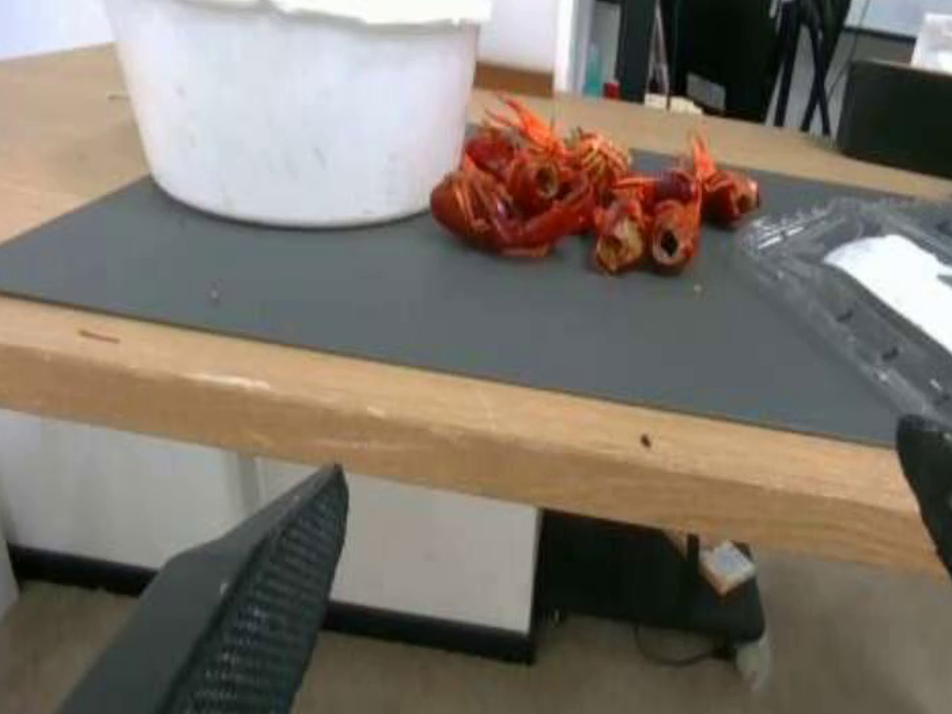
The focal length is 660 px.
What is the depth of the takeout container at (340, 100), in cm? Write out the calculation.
Actual size: about 17.9 cm
Edges: (124, 72), (464, 117)
Size in the image = sqrt((464 - 124)^2 + (117 - 72)^2) = 343 px
Depth = focal length * actual size / size in the image = 660 * 17.9 / 343 = 34.4 cm
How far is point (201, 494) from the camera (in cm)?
114.3
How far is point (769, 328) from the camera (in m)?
0.34
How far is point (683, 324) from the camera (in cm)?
32.9
